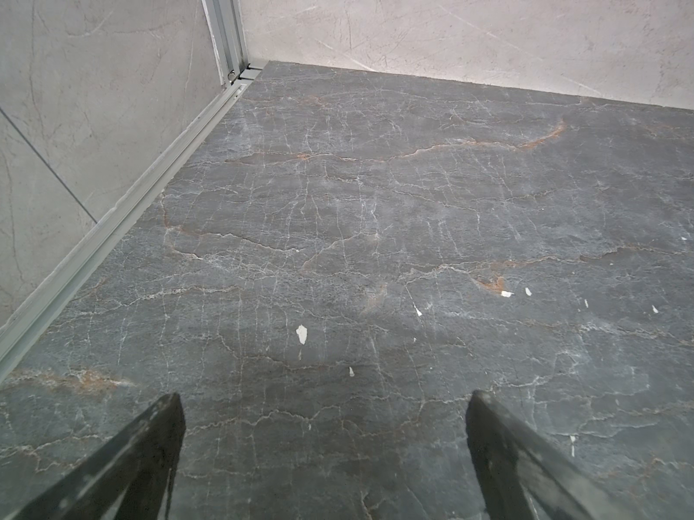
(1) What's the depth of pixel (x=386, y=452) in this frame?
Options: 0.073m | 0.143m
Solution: 0.143m
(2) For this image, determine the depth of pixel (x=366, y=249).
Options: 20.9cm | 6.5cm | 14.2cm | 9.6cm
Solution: 20.9cm
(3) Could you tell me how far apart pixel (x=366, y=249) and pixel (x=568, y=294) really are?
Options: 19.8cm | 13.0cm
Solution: 13.0cm
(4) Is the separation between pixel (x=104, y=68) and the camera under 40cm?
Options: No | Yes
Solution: Yes
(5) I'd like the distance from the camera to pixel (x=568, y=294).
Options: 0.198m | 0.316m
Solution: 0.198m
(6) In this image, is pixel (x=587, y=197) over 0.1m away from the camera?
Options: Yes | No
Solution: Yes
